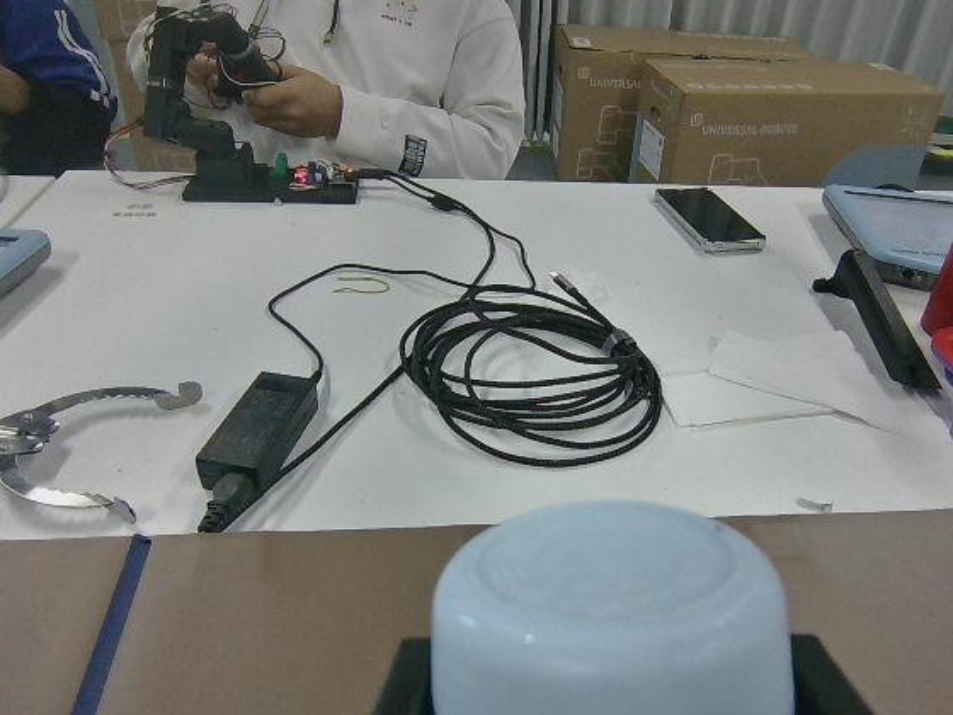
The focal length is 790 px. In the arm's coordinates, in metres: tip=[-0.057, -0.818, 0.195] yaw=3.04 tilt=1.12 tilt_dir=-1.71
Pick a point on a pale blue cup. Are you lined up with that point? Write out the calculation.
Pale blue cup: pixel (613, 635)
Going straight down, the gripper lands at: (606, 674)
Offset right in the image ≈ -0.005 m
Offset up in the image ≈ -0.026 m, after correcting for the viewing angle (in raw pixels, the point is above the landing spot)
Image right, in the arm's axes = (cos(yaw), sin(yaw)) = (cos(3.04), sin(3.04)) = (-0.995, 0.101)
Image up, in the arm's axes = (-sin(yaw), cos(yaw)) = (-0.101, -0.995)
Move = offset right * image right + offset up * image up = -0.005 * (-0.995, 0.101) + (-0.026) * (-0.101, -0.995) = (0.008, 0.025) m
Target = tip + move = (-0.057, -0.818) + (0.008, 0.025) = (-0.049, -0.793) m
Distance to move = sqrt(0.008^2 + 0.025^2) = 0.026 m
Lined up (within 0.02 m)? 0.026 >= 0.02, so no
